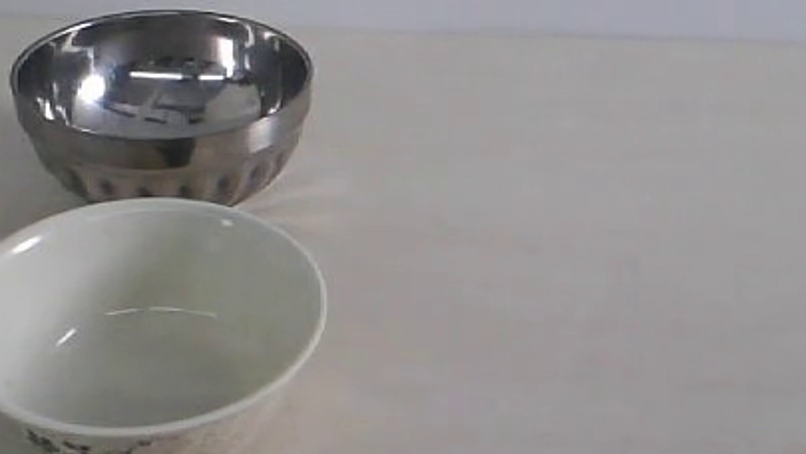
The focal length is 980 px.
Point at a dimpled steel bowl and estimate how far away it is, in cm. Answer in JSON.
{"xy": [182, 104], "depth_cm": 49.0}
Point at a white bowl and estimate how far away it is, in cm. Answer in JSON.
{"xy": [132, 327], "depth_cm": 39.3}
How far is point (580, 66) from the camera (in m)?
0.628
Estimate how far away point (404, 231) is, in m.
0.473
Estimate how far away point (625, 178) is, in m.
0.519
